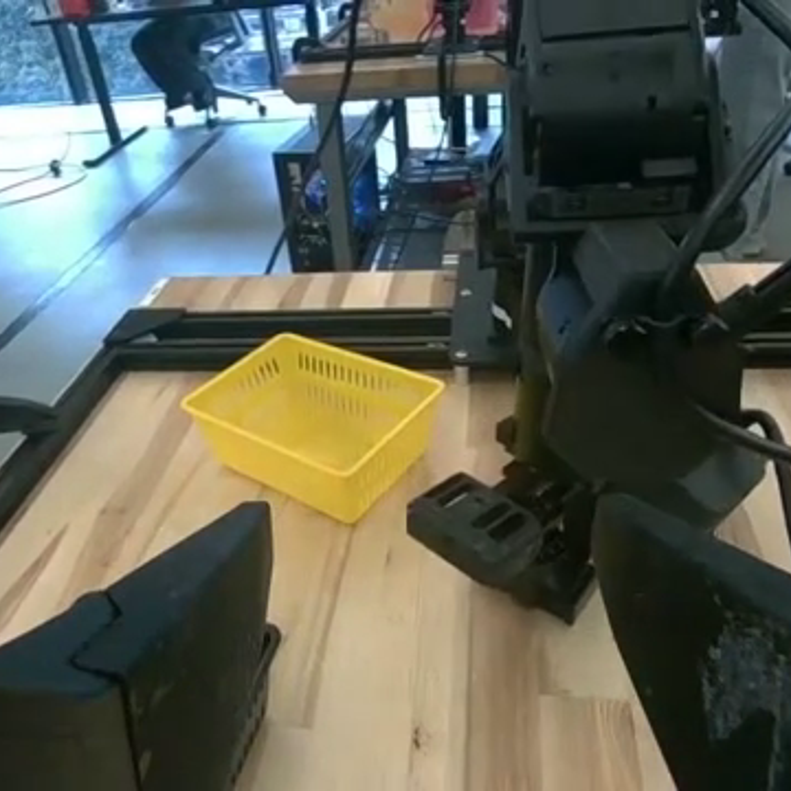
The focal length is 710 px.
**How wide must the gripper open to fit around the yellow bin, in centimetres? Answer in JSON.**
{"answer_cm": 16.4}

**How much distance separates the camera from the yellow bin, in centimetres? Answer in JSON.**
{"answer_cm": 56.3}

